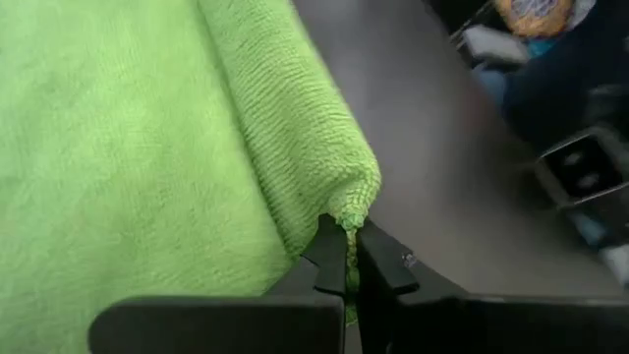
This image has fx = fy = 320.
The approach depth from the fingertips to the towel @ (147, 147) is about 15mm.
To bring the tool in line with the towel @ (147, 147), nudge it left.
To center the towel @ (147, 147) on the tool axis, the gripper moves 72mm left and 27mm up.
